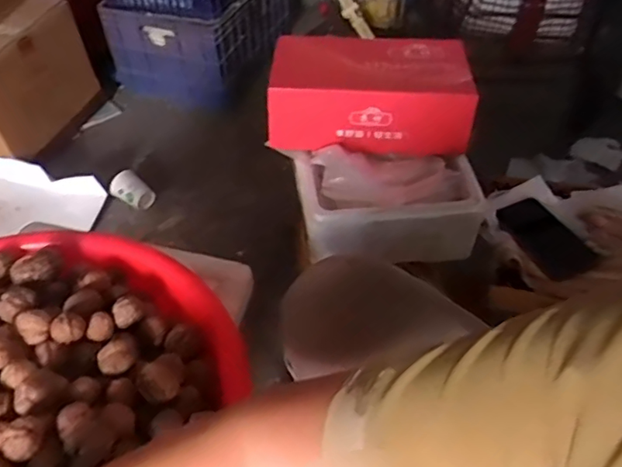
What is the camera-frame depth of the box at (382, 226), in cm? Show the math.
Opposite edges: (298, 200), (485, 200)
True size parallel to the image plane ≈ 26.9 cm
Size in the image = 485 - 298 = 187 px
Focal length ≈ 560 px
Depth = focal length · true size / size in the image = 560 · 26.9 / 187 = 80.6 cm
